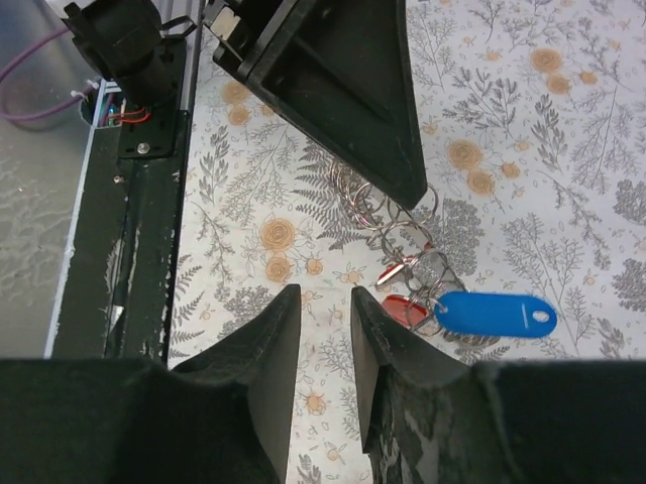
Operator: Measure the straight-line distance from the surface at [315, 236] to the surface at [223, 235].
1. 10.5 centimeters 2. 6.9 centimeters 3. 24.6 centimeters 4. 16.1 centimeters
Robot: 1
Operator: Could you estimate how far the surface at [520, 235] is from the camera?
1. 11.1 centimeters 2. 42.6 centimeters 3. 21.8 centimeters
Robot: 2
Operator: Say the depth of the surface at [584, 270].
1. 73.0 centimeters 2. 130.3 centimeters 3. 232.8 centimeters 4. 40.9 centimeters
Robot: 4
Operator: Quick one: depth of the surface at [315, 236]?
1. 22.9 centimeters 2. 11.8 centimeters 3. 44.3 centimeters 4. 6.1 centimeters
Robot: 3
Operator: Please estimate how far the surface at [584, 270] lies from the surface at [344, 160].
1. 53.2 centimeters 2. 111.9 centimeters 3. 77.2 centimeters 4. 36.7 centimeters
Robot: 4
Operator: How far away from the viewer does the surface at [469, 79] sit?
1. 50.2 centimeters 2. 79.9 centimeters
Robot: 1
